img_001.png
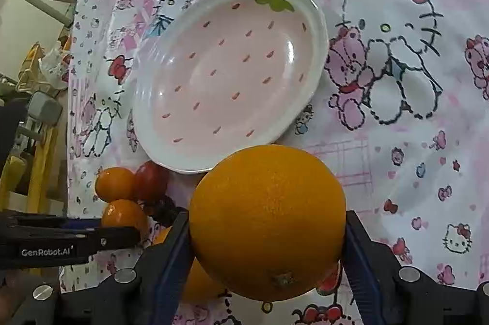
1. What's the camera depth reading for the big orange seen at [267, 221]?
approx. 9.2 cm
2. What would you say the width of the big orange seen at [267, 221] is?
approx. 5.5 cm
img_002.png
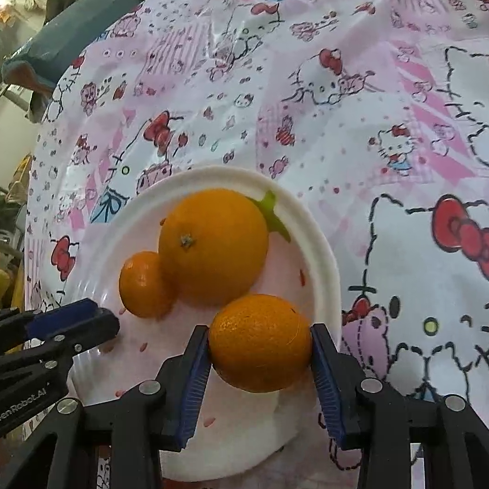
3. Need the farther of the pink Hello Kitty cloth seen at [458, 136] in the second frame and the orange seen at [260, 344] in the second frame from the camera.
the pink Hello Kitty cloth
